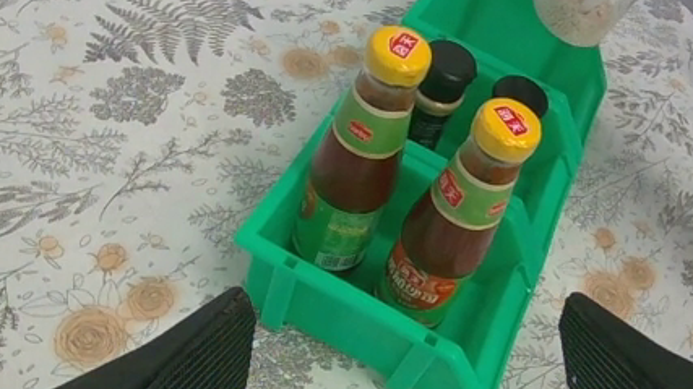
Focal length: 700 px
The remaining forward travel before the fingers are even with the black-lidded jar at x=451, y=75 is 300 mm.
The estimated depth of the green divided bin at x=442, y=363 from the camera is 404 mm.
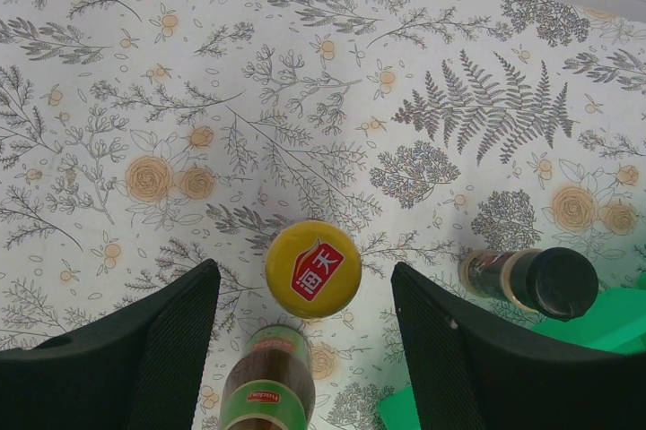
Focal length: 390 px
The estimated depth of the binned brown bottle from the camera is 177 mm.
